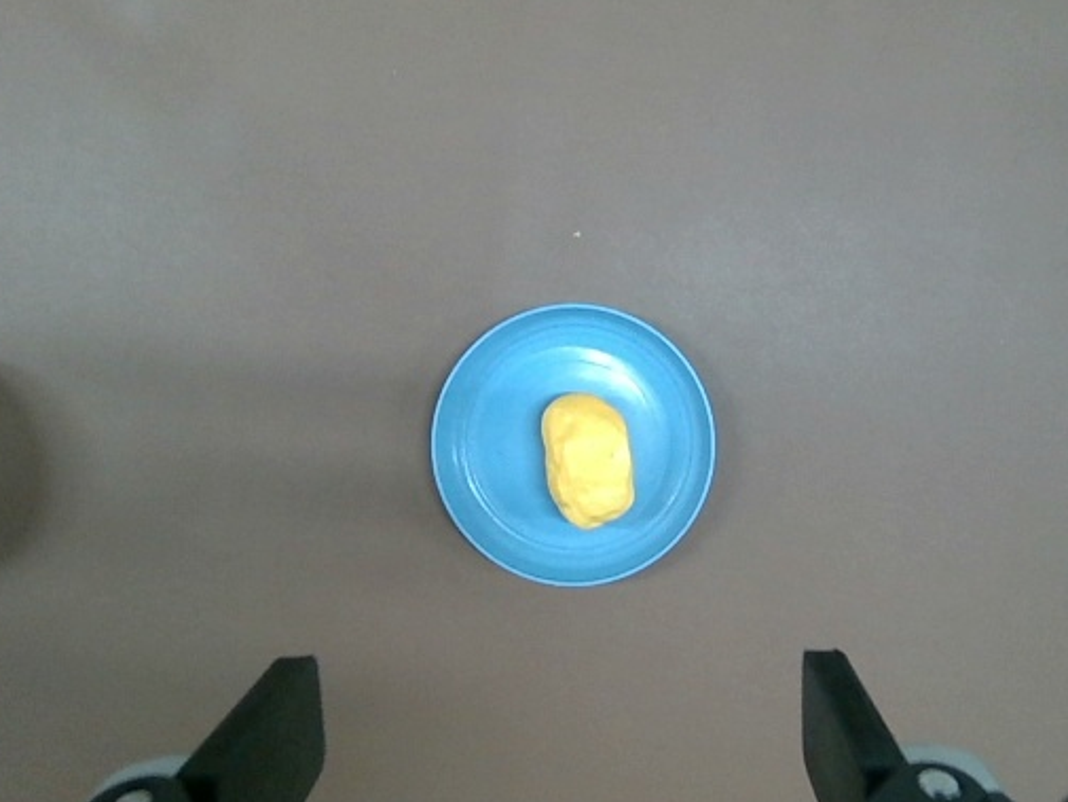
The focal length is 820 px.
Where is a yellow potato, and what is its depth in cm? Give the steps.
Position in the image: (591, 470)
Edge pixels: (580, 395), (596, 525)
Size in pixels = sqrt((596 - 580)^2 + (525 - 395)^2) = 131 px
True size: about 8.8 cm
Depth = focal length * true size / size in pixels = 820 * 8.8 / 131 = 55.1 cm
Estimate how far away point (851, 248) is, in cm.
58.1
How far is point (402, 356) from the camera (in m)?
0.588
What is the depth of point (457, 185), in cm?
58.2
